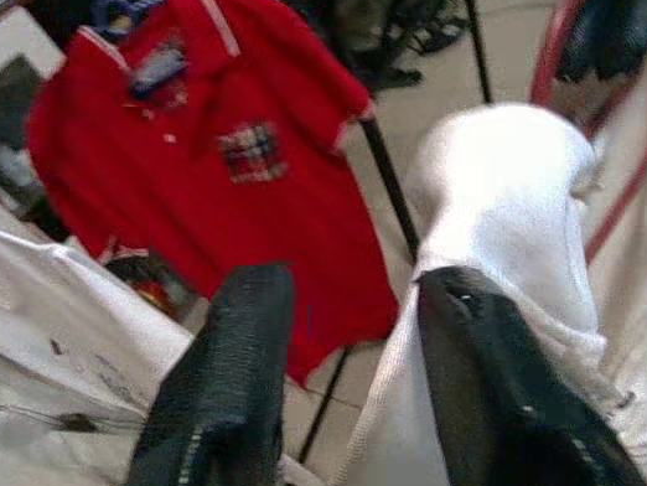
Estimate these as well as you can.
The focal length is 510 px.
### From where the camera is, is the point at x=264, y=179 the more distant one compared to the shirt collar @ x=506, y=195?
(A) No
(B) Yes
B

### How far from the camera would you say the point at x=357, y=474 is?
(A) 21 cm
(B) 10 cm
B

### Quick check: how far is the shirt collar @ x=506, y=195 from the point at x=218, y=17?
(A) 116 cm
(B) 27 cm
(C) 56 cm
C

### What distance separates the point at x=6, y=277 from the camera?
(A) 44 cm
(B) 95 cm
A

